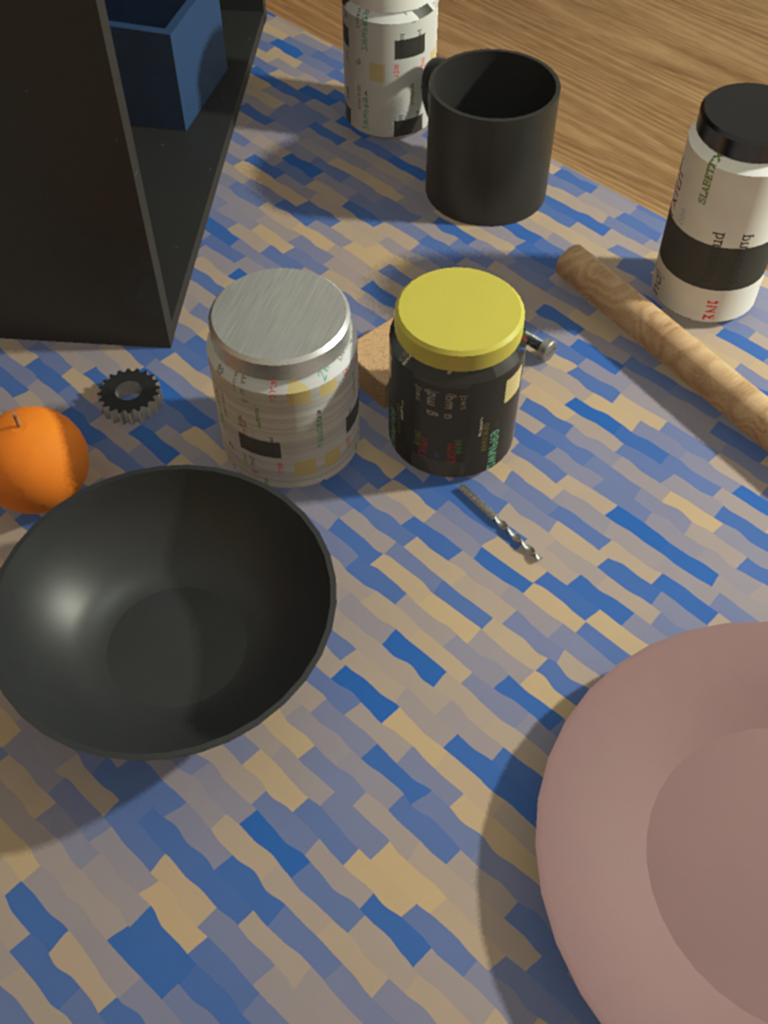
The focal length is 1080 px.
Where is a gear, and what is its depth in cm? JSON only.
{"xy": [132, 406], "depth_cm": 65.9}
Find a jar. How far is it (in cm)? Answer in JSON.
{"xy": [455, 371], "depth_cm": 56.9}
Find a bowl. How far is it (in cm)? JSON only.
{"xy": [163, 612], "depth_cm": 57.7}
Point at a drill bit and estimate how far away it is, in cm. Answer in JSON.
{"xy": [498, 521], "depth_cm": 61.5}
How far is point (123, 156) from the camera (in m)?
0.591
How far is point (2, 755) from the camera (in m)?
0.532
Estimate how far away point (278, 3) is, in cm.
231.2
